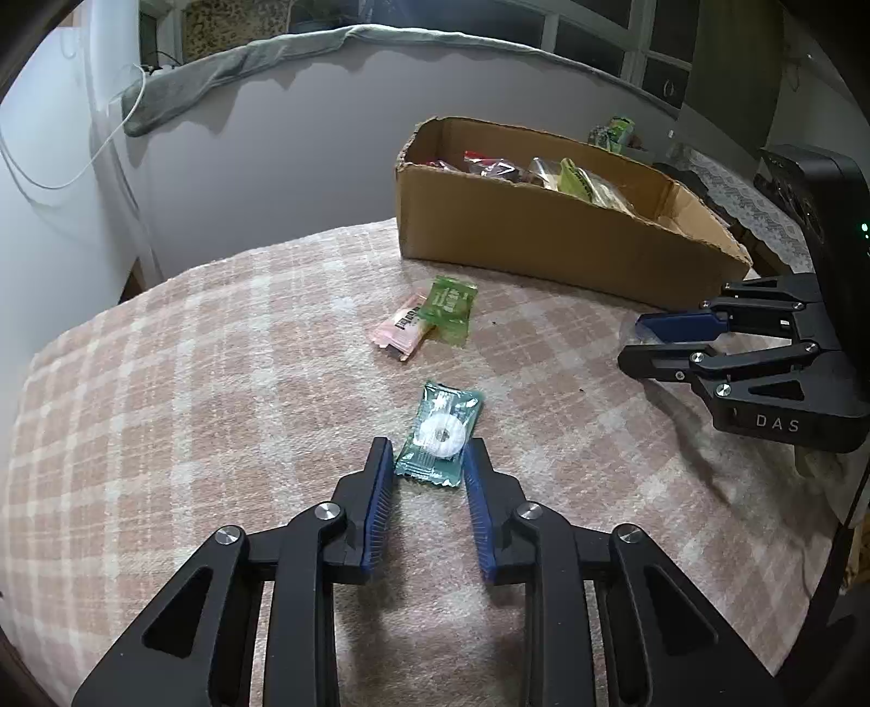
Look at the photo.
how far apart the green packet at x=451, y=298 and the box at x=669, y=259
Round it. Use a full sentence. Measured point to point, the green packet at x=451, y=298 and the box at x=669, y=259 are 14 centimetres apart.
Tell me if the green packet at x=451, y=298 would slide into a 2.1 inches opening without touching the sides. yes
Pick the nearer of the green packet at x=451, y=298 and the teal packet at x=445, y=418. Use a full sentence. Comparing the green packet at x=451, y=298 with the teal packet at x=445, y=418, the nearer to the camera is the teal packet.
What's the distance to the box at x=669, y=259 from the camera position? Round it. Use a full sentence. In camera coordinates, the box at x=669, y=259 has a depth of 16 centimetres.
